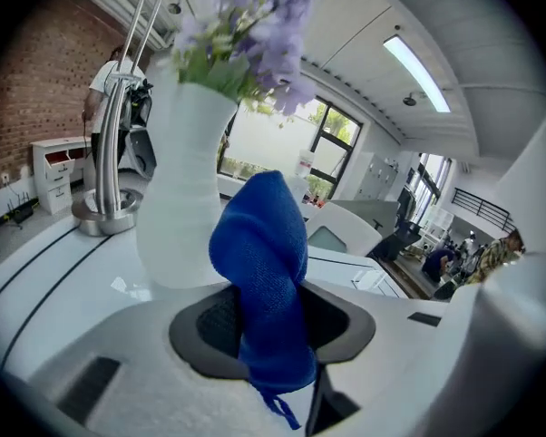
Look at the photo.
Q1. Give a pixel on the white flower pot, and its distance along the optical axis in metres.
A1. [181, 200], 0.108 m

Q2. what depth is the spot at pixel [198, 216] at
A2. 0.123 m

Q3. Could you estimate how far the spot at pixel [297, 288] is from the camera?
A3. 0.084 m

